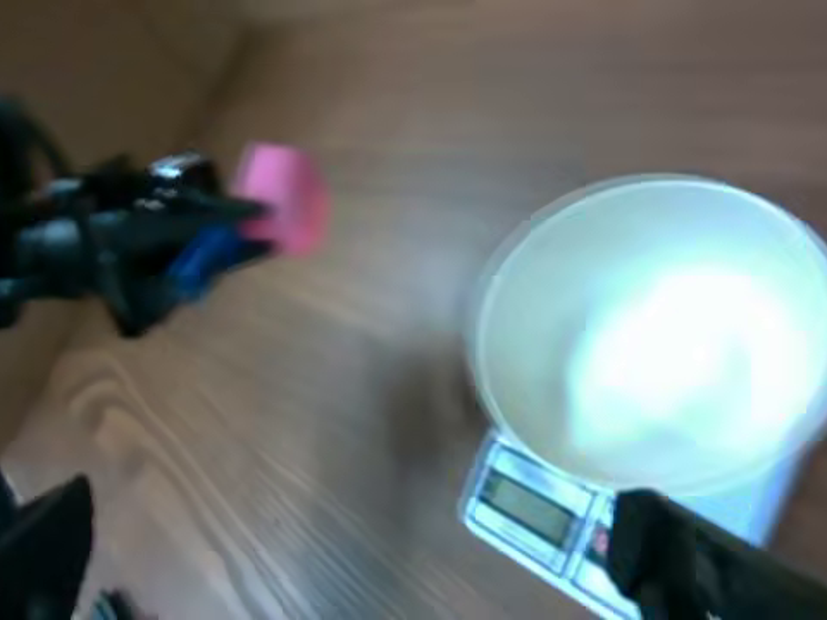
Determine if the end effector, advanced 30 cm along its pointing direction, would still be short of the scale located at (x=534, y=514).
No
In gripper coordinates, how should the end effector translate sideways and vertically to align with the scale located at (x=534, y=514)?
10.8 cm right, then 18.9 cm down.
